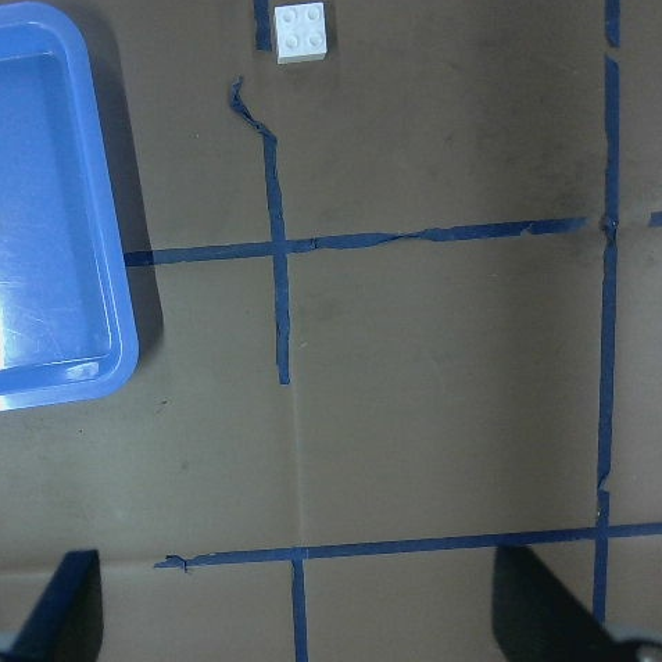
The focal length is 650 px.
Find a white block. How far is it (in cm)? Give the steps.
Pixel: (300, 24)
Edges: (276, 35), (324, 30)
Size in pixels = √((324 − 276)² + (35 − 30)²) = 48 px
Physical size ≈ 3.1 cm
Depth = focal length × physical size ÷ size in pixels = 650 × 3.1 ÷ 48 = 42.0 cm
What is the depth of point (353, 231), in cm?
46.1
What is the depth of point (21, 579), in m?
0.513
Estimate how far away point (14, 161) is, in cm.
45.4
